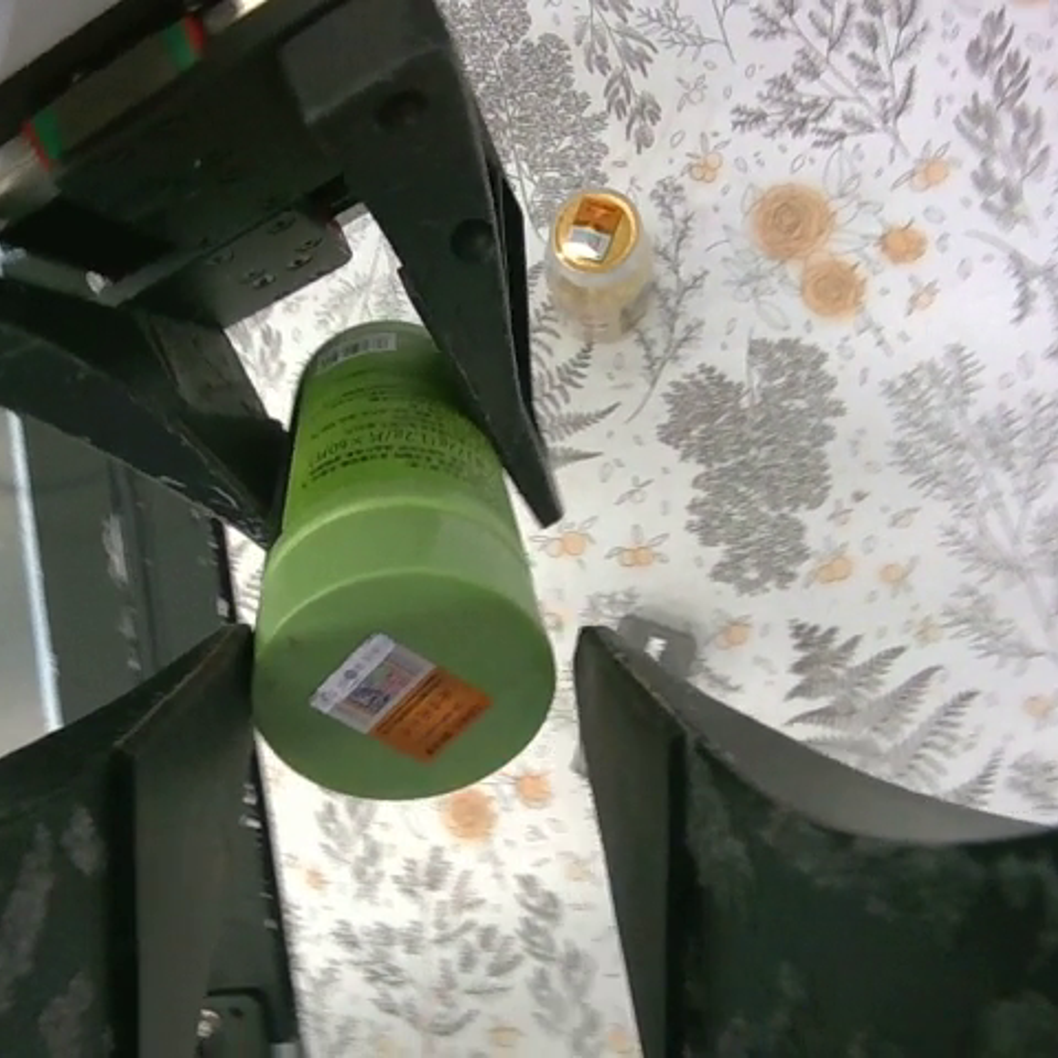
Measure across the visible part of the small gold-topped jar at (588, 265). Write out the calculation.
Physical span ≈ 4.5 cm
Edge pixels: (547, 265), (649, 265)
Span in pixels = 649 - 547 = 102 px
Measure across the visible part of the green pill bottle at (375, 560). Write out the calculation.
Physical span ≈ 4.4 cm
Edge pixels: (267, 560), (525, 560)
Span in pixels = 525 - 267 = 258 px
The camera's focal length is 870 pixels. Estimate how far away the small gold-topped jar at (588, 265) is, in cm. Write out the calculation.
Distance from the camera = focal length × physical span / span in pixels = 870 × 4.5 / 102 = 38.4 cm
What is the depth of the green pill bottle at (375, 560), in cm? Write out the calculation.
Distance from the camera = focal length × physical span / span in pixels = 870 × 4.4 / 258 = 14.8 cm
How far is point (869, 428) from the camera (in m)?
0.429
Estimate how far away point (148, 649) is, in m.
0.515
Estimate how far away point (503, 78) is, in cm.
48.1
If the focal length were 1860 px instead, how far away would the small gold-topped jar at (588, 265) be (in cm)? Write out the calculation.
Distance from the camera = focal length × physical span / span in pixels = 1860 × 4.5 / 102 = 82.1 cm
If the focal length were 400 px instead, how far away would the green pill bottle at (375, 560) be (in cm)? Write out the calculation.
Distance from the camera = focal length × physical span / span in pixels = 400 × 4.4 / 258 = 6.8 cm
